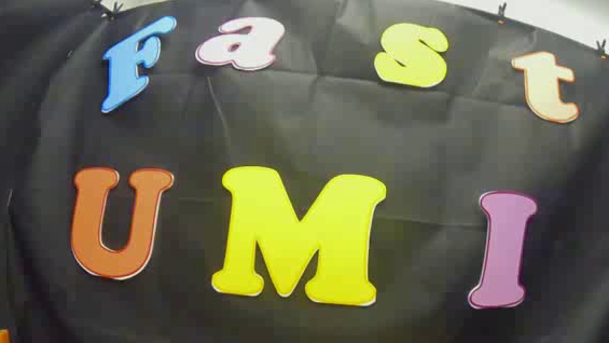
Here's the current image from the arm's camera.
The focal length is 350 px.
> Please verify whether the lens is less than 310 mm from the spot at pixel column 498, row 256.
No.
> What distance is there between the spot at pixel column 391, row 57 and the spot at pixel column 279, row 302, in mm?
806
> Which object, the spot at pixel column 580, row 142 or the spot at pixel column 523, row 41, has more distance to the camera?
spot at pixel column 523, row 41
> Which is closer to the camera if you compare the spot at pixel column 279, row 302 and the spot at pixel column 391, row 57?
spot at pixel column 279, row 302
